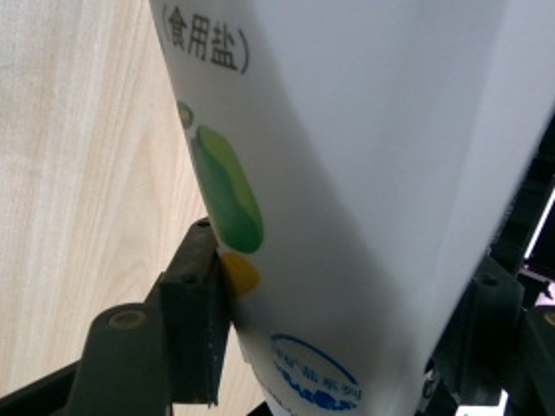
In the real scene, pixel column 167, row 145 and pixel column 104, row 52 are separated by 0.062 m, point to point.
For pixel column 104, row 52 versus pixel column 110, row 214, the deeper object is pixel column 110, row 214.
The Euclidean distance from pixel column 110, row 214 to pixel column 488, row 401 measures 0.193 m.
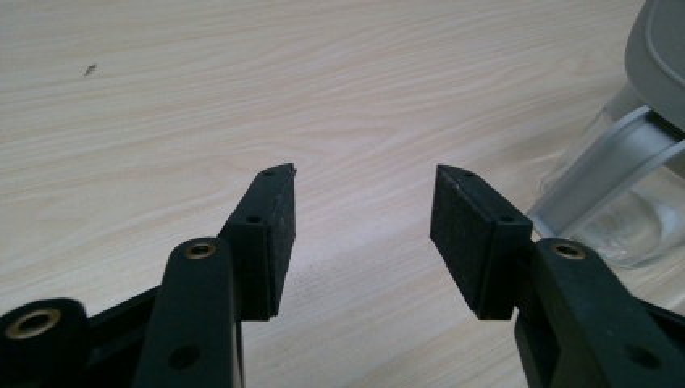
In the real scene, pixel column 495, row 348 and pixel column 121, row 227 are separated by 0.204 m, point to point.
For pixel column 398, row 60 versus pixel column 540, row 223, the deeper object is pixel column 398, row 60.
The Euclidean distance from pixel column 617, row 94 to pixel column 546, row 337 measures 0.158 m.
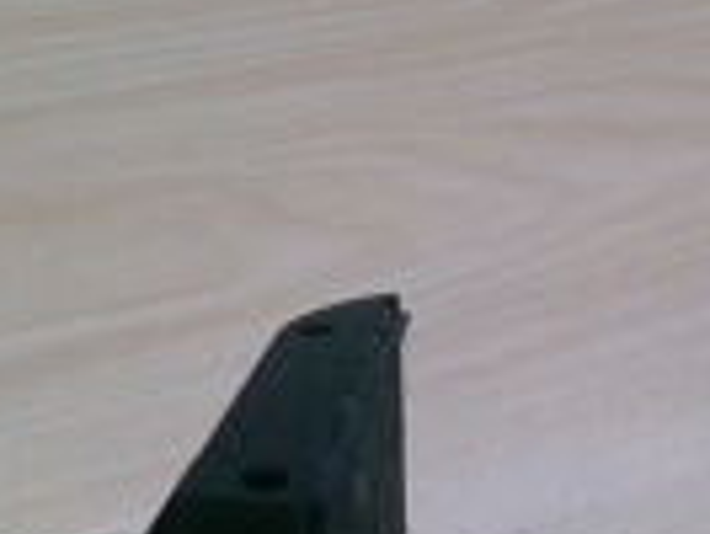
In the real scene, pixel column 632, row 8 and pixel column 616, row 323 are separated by 0.102 m, point to point.
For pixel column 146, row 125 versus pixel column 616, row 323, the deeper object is pixel column 146, row 125.
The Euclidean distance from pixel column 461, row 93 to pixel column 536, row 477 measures 0.101 m.
